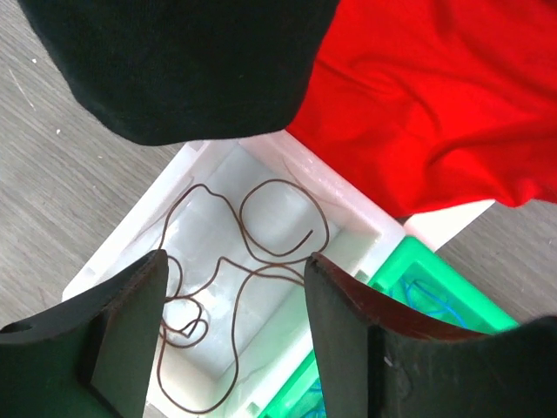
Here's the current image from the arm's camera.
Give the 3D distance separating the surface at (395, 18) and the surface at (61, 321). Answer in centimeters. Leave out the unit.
28.6
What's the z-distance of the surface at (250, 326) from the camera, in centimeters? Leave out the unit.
27.0
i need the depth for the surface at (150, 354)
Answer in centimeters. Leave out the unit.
11.7
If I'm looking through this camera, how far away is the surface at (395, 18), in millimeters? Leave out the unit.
276
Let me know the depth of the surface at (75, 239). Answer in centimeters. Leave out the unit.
26.0
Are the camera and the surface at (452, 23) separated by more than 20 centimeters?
yep
